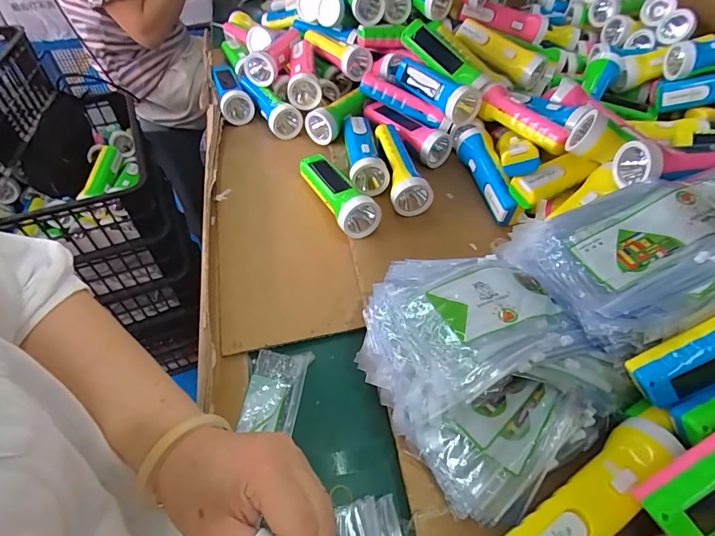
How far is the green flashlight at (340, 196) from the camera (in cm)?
56.1
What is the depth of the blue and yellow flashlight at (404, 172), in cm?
59.4
